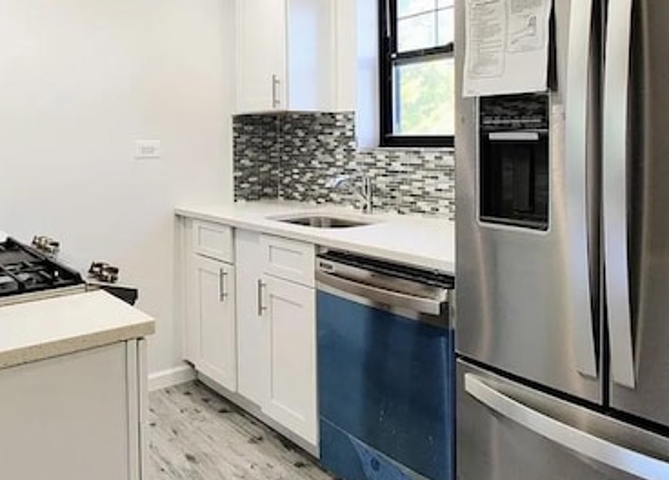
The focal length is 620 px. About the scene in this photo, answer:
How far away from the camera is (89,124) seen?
299 centimetres

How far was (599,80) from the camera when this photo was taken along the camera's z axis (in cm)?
128

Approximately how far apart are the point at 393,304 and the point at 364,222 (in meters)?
0.97

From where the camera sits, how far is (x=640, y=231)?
1.26 meters

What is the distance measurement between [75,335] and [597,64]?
118 centimetres

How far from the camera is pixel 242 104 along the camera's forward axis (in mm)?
3368

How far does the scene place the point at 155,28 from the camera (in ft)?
10.3

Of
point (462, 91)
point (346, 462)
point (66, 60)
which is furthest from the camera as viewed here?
point (66, 60)

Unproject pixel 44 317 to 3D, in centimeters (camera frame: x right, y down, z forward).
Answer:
(-62, 16, 132)

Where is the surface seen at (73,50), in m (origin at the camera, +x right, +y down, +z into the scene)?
(-1.26, -0.92, 2.89)

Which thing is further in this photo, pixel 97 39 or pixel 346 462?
pixel 97 39

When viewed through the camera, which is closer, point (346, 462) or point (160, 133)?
point (346, 462)

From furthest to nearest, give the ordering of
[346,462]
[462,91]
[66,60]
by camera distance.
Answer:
[66,60], [346,462], [462,91]

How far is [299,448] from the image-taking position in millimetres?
2758

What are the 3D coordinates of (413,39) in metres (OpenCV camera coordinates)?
(0.39, -0.99, 3.00)

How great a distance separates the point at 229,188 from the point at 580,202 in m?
2.50

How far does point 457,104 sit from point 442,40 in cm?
136

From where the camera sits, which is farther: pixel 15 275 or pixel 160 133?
pixel 160 133

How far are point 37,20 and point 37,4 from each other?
0.25ft

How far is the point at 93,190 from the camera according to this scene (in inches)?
120

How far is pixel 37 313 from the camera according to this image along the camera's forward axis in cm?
134

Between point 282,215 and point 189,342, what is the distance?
2.90 ft

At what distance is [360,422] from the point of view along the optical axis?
2243mm
